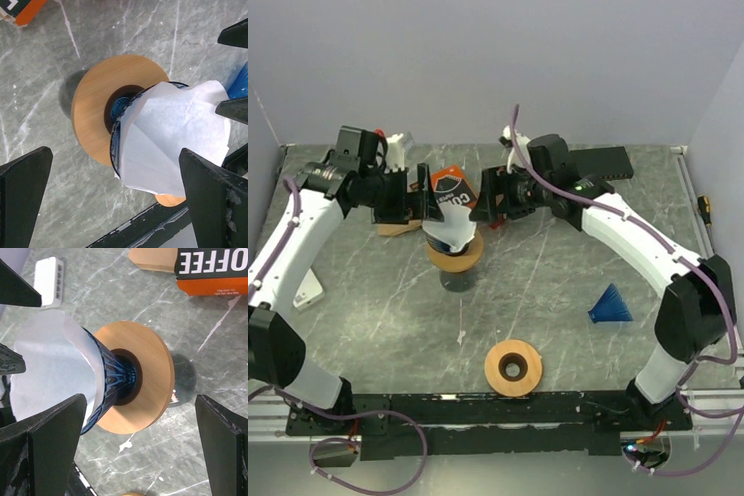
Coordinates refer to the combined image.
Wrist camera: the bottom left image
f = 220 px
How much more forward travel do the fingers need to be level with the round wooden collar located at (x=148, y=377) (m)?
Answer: 0.056 metres
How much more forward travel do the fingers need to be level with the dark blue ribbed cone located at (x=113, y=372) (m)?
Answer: 0.038 metres
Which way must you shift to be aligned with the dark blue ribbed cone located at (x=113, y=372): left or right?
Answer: left
